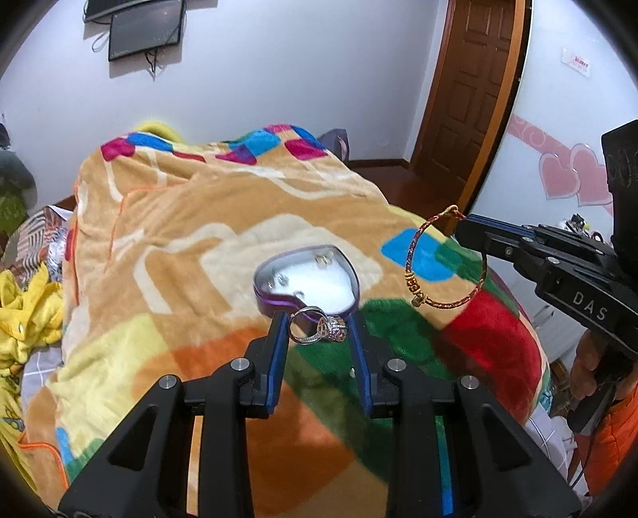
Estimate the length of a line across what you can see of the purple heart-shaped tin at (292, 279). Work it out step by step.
Actual size ≈ 10.0 cm
Opposite edges: (253, 278), (359, 283)
Size in the image = sqrt((359 - 253)^2 + (283 - 278)^2) = 106 px
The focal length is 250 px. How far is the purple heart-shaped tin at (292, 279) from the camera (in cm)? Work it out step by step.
Depth = focal length * actual size / size in the image = 250 * 10.0 / 106 = 23.6 cm
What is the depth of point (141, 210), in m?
0.377
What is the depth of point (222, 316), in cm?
21.2
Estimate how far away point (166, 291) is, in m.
0.220
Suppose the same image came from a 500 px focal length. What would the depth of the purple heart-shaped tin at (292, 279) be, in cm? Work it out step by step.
Depth = focal length * actual size / size in the image = 500 * 10.0 / 106 = 47.2 cm
